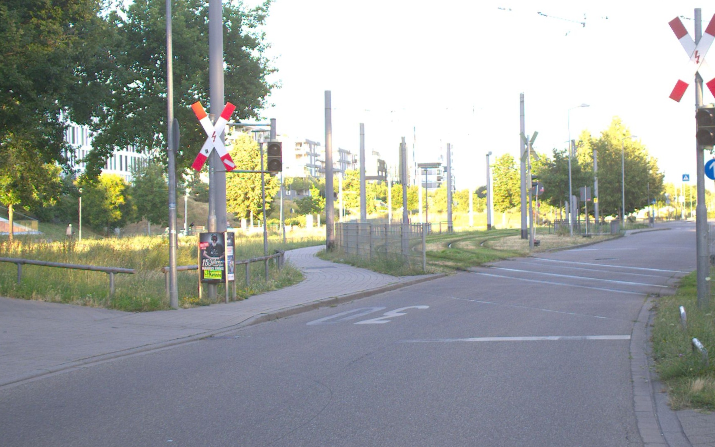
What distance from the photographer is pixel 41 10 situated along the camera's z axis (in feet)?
109

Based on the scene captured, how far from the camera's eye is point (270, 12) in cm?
4769

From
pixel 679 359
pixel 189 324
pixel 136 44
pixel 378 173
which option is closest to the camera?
pixel 679 359

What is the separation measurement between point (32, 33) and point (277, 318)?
43.6ft

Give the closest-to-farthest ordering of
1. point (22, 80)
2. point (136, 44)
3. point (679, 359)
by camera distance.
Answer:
point (679, 359), point (22, 80), point (136, 44)

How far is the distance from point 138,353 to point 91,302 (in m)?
6.93

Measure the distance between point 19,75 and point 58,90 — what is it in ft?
4.55

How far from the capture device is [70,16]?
34.0m

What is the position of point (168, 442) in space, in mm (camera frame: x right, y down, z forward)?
(-1374, 1577, 10292)

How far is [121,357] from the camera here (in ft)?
56.9

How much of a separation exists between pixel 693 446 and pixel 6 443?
4905 millimetres

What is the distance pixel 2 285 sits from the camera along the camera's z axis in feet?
86.8

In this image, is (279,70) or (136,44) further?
(279,70)

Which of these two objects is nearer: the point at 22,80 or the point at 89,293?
the point at 89,293

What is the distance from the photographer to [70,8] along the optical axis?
113 ft

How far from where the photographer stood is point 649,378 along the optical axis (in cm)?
1379

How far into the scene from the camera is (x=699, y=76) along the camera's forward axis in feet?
66.4

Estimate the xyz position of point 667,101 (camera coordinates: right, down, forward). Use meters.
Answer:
(4.49, -1.75, 20.50)

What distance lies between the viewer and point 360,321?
77.2 ft

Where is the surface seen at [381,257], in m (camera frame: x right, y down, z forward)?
(0.75, 1.05, 44.19)

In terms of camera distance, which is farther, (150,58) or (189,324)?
(150,58)

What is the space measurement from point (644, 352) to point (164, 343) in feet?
22.1

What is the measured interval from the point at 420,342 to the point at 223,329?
13.3 ft
